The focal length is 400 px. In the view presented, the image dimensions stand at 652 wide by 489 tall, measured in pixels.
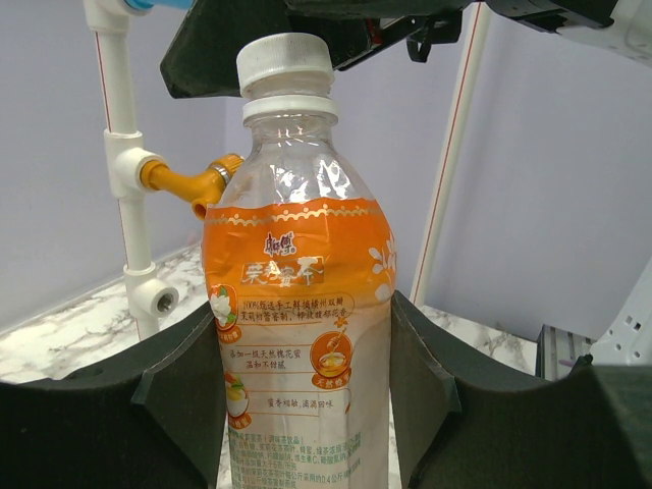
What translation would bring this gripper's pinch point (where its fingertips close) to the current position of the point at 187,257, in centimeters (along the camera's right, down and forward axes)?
(-29.4, -0.2, 70.0)

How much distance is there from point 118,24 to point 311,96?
1.018 ft

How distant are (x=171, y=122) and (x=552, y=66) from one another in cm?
66.7

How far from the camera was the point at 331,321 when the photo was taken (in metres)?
0.105

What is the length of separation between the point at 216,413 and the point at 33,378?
541 millimetres

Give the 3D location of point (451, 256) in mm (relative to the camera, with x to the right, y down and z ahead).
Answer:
(238, 13, 777)

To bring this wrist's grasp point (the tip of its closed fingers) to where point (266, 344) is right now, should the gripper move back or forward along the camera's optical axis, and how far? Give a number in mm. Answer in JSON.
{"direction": "back", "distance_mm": 42}

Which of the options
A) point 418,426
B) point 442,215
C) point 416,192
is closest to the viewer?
point 418,426

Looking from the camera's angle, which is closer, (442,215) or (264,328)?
(264,328)

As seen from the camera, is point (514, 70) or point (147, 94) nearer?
point (514, 70)

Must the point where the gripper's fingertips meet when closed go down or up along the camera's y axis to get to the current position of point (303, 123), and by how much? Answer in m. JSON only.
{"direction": "up", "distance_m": 0.056}

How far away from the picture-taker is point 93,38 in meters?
0.592

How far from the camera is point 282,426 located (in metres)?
0.110

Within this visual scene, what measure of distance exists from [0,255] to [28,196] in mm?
92

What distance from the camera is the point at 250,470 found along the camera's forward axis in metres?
0.115

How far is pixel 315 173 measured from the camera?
0.369 ft

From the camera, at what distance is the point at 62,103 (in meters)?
0.582

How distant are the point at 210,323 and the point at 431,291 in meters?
0.755

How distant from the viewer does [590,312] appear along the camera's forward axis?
0.703m

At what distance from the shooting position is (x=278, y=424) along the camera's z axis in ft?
0.362

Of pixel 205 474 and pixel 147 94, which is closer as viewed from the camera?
pixel 205 474

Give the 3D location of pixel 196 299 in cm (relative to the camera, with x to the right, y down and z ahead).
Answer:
(-23.9, 8.9, 71.4)

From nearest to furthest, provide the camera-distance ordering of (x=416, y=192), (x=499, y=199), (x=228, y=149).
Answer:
(x=499, y=199) → (x=416, y=192) → (x=228, y=149)

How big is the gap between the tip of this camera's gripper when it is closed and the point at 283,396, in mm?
46

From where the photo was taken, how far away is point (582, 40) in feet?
0.883

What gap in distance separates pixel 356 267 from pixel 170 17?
2.553 ft

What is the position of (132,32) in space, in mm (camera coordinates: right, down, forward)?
(-320, -354, 643)
